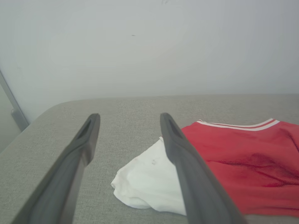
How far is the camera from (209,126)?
1.024 ft

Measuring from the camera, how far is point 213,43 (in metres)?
0.533

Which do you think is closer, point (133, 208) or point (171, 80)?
point (133, 208)

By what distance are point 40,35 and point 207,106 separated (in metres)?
0.625

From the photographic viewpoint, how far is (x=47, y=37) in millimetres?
516

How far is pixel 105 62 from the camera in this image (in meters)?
0.570

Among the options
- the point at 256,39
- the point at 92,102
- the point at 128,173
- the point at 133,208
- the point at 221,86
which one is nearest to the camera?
the point at 133,208

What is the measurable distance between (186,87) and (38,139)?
0.523 m

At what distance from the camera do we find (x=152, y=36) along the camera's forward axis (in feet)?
1.706

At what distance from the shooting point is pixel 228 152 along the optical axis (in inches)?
9.02

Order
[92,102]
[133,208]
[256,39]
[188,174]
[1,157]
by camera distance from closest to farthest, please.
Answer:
[188,174], [133,208], [1,157], [92,102], [256,39]

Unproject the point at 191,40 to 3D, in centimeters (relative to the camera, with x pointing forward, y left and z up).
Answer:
(52.7, -14.4, 24.8)

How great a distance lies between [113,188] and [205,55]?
524 millimetres

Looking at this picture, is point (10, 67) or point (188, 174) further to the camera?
point (10, 67)

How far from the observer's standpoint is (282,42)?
527 mm

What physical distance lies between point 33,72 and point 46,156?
0.509 meters

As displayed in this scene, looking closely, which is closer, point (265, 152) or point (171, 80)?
point (265, 152)

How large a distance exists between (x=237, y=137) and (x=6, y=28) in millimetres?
816

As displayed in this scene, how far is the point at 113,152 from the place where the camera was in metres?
0.275

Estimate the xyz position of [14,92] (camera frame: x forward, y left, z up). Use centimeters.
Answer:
(64.9, 64.1, 9.2)

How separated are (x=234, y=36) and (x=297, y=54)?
0.811ft

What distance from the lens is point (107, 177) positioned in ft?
0.772

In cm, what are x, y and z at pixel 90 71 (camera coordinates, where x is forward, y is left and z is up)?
(58.8, 24.1, 16.6)
